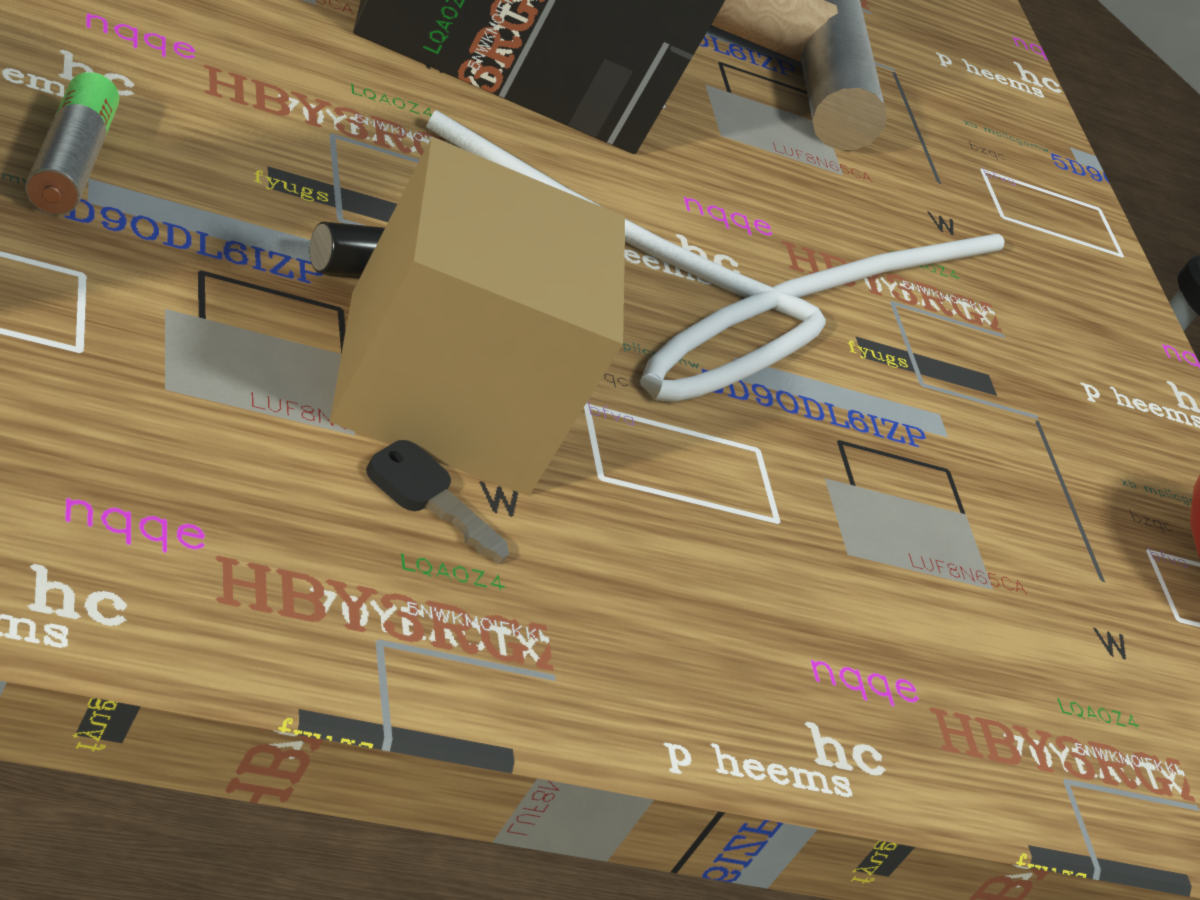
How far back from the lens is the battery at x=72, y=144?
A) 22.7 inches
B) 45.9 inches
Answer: A
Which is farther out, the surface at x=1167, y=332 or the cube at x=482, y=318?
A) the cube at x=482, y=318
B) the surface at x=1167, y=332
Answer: B
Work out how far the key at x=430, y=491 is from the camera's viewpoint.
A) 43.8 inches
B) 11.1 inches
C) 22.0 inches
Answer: C
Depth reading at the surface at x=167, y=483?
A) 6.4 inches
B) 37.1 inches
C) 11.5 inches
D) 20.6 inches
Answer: D
